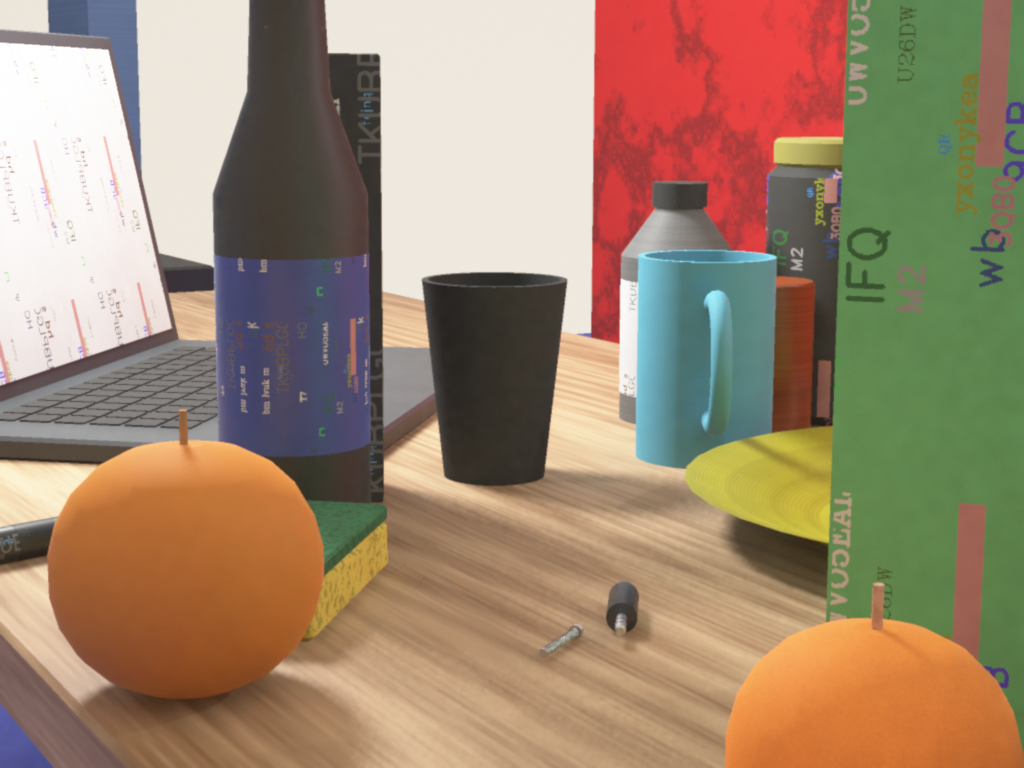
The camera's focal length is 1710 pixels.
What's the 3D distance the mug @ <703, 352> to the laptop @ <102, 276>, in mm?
approx. 436 mm
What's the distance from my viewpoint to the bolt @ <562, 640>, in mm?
approx. 551 mm
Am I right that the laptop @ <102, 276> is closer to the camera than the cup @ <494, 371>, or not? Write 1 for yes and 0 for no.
0
